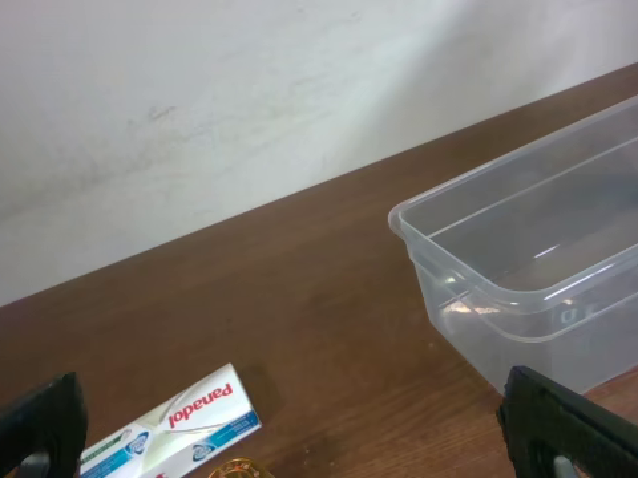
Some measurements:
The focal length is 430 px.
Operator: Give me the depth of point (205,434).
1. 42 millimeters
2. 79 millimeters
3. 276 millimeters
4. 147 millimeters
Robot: 3
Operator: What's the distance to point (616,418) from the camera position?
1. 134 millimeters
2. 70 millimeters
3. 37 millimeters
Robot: 2
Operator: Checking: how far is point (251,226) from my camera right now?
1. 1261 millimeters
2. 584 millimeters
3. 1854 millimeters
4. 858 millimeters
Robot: 2
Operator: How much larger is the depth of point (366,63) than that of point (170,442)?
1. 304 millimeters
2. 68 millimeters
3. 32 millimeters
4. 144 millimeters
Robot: 1
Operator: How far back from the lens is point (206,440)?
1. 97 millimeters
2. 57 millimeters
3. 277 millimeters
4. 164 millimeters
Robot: 3
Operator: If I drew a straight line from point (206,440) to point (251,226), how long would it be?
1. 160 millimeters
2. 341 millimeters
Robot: 2
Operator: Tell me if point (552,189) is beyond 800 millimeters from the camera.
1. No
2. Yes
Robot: 1
